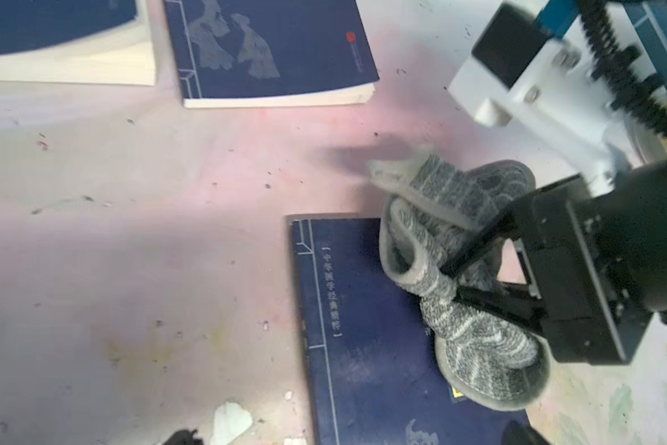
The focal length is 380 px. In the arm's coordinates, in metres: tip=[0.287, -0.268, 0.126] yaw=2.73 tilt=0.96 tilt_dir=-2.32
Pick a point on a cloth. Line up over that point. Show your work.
Cloth: pixel (442, 203)
Where the gripper would land: (255, 412)
Offset right in the picture: about 0.081 m
Offset up in the picture: about 0.097 m
Picture right, in the arm's axes = (cos(yaw), sin(yaw)) = (cos(2.73), sin(2.73)) = (-0.916, 0.400)
Picture up, in the arm's axes = (-sin(yaw), cos(yaw)) = (-0.400, -0.916)
Move = offset right * picture right + offset up * picture up = 0.081 * (-0.916, 0.400) + 0.097 * (-0.400, -0.916) = (-0.113, -0.056) m
Target = tip + move = (0.287, -0.268) + (-0.113, -0.056) = (0.174, -0.324) m
Length of the move = sqrt((-0.113)^2 + (-0.056)^2) = 0.126 m
Lined up before moving (within 0.02 m)? 0.126 >= 0.02, so no
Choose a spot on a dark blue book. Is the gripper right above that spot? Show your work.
Dark blue book: pixel (407, 441)
Where the gripper would land: (255, 412)
Offset right in the picture: about 0.083 m
Offset up in the picture: about -0.015 m
Picture right, in the arm's axes = (cos(yaw), sin(yaw)) = (cos(2.73), sin(2.73)) = (-0.916, 0.400)
Picture up, in the arm's axes = (-sin(yaw), cos(yaw)) = (-0.400, -0.916)
Move = offset right * picture right + offset up * picture up = 0.083 * (-0.916, 0.400) + (-0.015) * (-0.400, -0.916) = (-0.070, 0.047) m
Target = tip + move = (0.287, -0.268) + (-0.070, 0.047) = (0.217, -0.221) m
Length of the move = sqrt((-0.070)^2 + 0.047^2) = 0.084 m
Lined up (within 0.02 m)? 0.084 >= 0.02, so no
